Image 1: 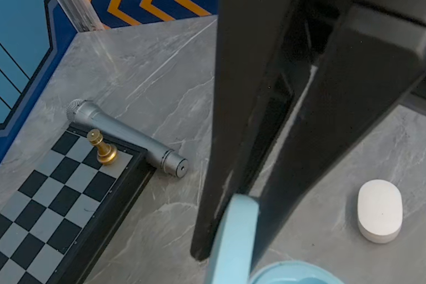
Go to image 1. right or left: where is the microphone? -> left
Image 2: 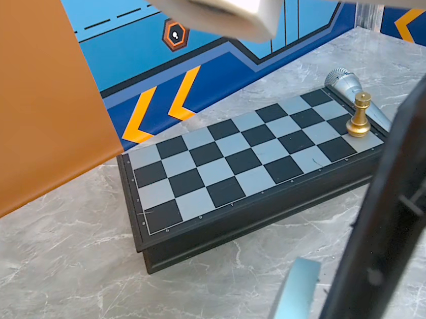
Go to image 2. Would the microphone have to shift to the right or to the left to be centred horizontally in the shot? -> left
